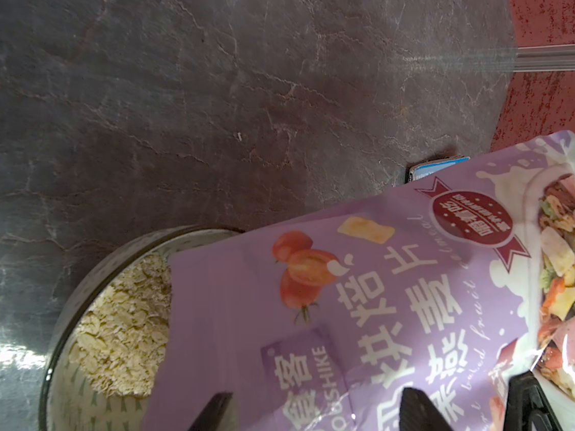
**Question:** nearer the camera? the surface at [39, 140] or the surface at [448, 413]
**Answer:** Pretty sure it's the surface at [448, 413].

**Question:** How far does the camera sit from the bowl @ [81, 418]?
**Answer:** The depth is 156 mm.

**Question:** How far away does the surface at [357, 60] sit from the point where this was shot?
**Answer:** That's 301 mm.

